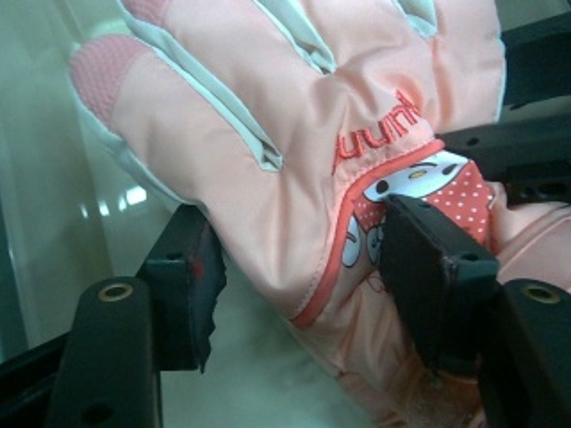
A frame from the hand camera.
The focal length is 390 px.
- I'm checking: the surface at x=550, y=222 further than 12 cm from the camera? Yes or no?
= No
- Estimate the camera's range to the glove seen at x=309, y=134. In cm, please.
= 8.0
- Which one is deeper in the image, the surface at x=159, y=143 or the surface at x=86, y=179?
= surface at x=86, y=179
- Guess how far the surface at x=404, y=95 is from the lens. In cm, please.
= 8.5
